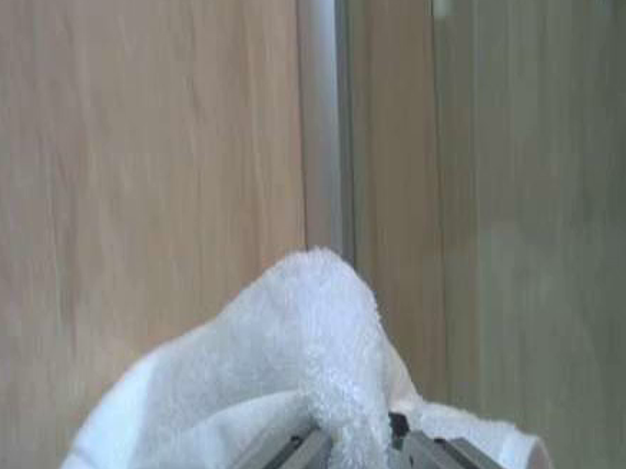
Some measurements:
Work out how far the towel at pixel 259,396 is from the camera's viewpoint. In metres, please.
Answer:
0.196 metres
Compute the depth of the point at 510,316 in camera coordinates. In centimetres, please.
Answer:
113.7 centimetres
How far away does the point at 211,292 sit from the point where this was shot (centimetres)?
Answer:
34.4 centimetres
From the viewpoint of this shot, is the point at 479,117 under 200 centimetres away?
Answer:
yes
